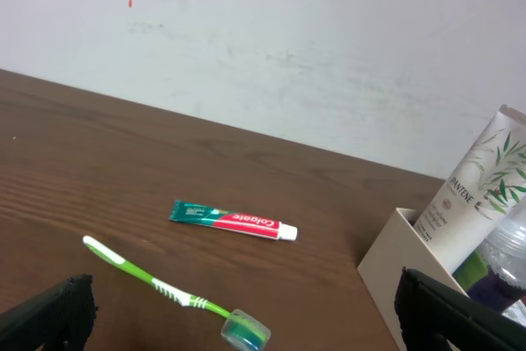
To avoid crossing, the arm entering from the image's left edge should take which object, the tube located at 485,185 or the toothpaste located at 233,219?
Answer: The toothpaste.
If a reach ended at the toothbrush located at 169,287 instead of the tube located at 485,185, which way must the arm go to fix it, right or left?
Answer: Right.
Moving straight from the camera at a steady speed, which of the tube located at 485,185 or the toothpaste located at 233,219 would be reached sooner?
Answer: The tube.
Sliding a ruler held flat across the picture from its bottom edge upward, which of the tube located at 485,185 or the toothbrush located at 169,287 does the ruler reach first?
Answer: The toothbrush.
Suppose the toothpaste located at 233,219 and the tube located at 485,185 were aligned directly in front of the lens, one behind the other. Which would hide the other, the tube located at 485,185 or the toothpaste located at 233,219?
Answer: The tube.
